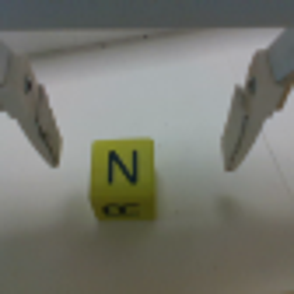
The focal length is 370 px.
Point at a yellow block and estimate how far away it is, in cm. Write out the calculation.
Pixel: (124, 183)
Edge pixels: (92, 180), (152, 180)
Size in the image = 152 − 92 = 60 px
True size ≈ 3.1 cm
Distance from the camera = focal length × true size / size in the image = 370 × 3.1 / 60 = 19.1 cm
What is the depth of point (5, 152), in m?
0.239
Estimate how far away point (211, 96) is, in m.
0.259
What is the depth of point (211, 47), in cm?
28.4
